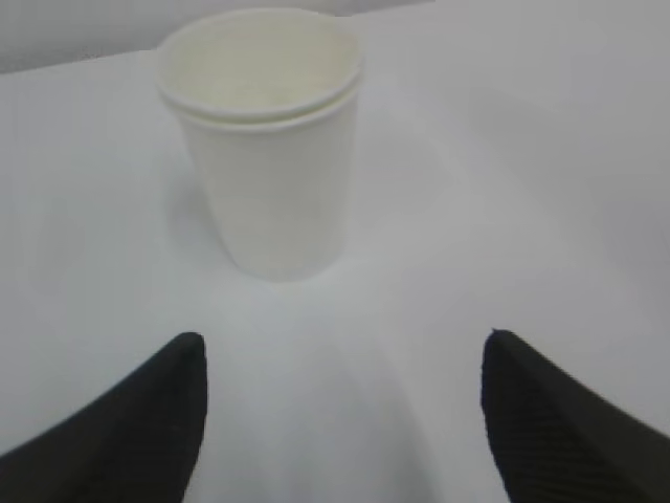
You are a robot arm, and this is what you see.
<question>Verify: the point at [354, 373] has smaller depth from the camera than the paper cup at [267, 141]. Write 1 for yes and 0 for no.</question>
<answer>0</answer>
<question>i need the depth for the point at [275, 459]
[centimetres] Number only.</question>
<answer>15.8</answer>
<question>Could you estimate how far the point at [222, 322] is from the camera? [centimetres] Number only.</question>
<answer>19.6</answer>
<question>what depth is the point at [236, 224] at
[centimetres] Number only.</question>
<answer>18.5</answer>
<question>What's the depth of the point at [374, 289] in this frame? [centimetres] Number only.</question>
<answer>20.6</answer>
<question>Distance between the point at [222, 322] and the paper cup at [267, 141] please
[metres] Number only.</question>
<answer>0.079</answer>
